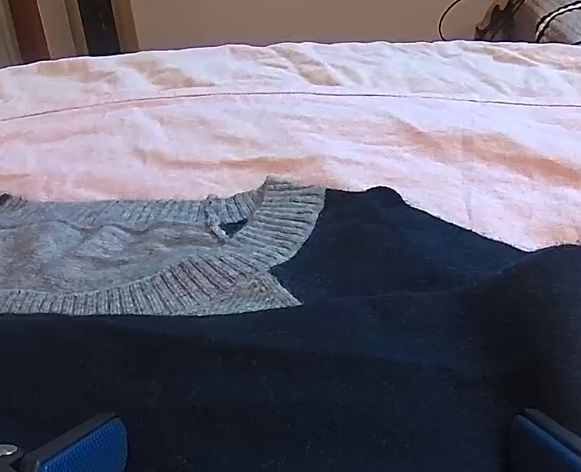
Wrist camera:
The scene depth at pixel (400, 320) is 15.4cm.
The scene depth at pixel (268, 448) is 12.4cm.
The scene depth at pixel (76, 17) is 107.1cm.
The scene depth at pixel (111, 81) is 46.0cm.
The scene depth at pixel (513, 94) is 34.4cm.
The scene depth at pixel (454, 432) is 12.3cm.
